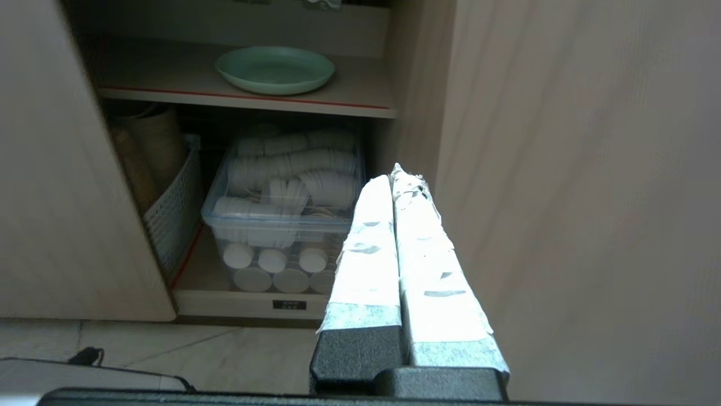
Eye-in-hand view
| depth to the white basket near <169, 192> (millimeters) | 747 |
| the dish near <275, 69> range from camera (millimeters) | 693 |
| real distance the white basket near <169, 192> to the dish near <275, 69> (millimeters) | 335 |
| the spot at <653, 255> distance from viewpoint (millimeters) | 151 |
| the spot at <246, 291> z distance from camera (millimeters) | 796 |
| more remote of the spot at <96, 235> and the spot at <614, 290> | spot at <96, 235> |
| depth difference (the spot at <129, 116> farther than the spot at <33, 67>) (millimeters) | 317 |
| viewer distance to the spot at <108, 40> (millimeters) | 743 |
